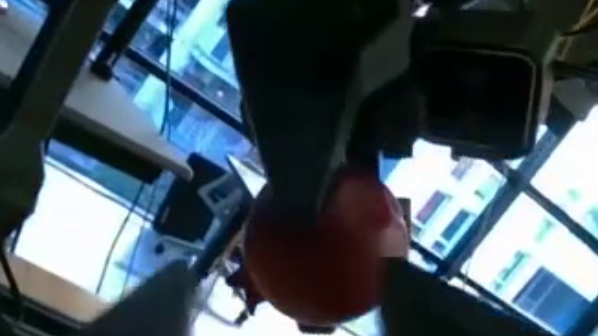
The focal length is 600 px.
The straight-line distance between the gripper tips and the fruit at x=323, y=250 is 2 inches.
